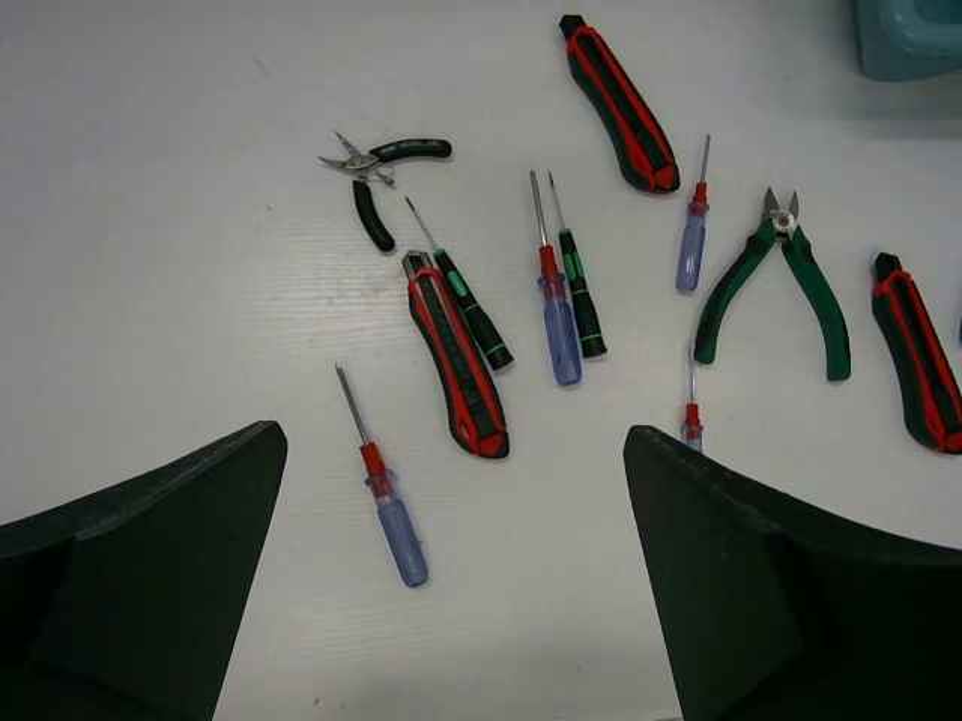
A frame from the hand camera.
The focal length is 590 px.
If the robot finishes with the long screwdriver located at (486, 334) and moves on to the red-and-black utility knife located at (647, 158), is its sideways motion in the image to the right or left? Right
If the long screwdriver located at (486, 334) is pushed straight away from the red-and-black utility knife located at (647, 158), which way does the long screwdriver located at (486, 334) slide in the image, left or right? Left
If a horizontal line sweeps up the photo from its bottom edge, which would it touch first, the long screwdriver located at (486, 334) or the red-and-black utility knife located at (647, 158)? The long screwdriver
